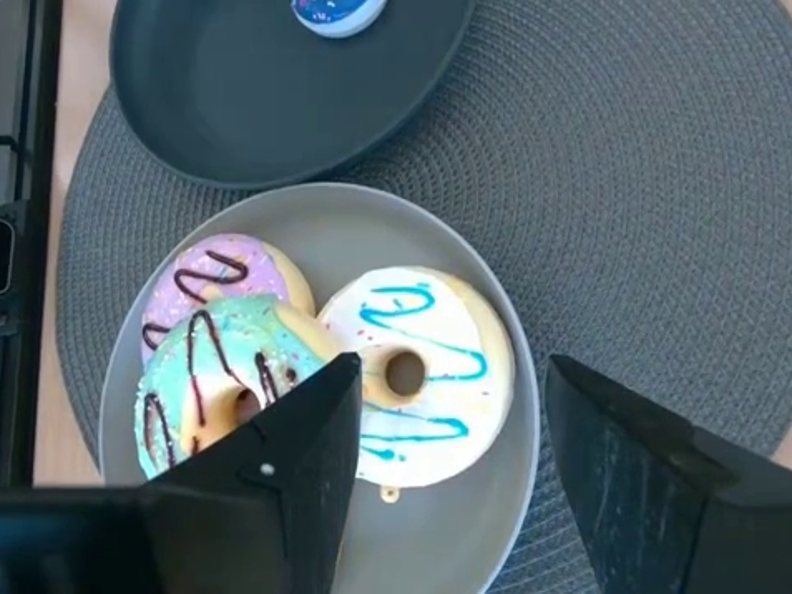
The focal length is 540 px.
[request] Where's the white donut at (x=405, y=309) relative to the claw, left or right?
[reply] left
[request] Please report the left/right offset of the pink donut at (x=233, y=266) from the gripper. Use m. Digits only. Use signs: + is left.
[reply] 0.08
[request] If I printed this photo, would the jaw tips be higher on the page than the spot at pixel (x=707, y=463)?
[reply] yes
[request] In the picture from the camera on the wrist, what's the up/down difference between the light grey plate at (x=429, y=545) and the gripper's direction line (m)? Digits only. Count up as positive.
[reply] -0.11
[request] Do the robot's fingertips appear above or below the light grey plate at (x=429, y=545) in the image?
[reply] above
